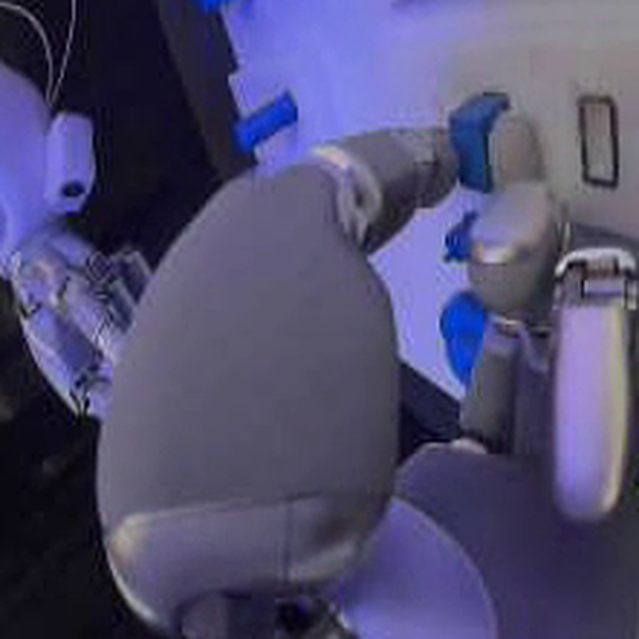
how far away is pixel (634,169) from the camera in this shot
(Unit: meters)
0.079 metres

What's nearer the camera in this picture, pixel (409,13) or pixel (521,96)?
pixel (521,96)

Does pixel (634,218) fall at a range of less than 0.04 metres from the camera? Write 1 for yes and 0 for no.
0

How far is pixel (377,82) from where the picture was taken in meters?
0.163 metres

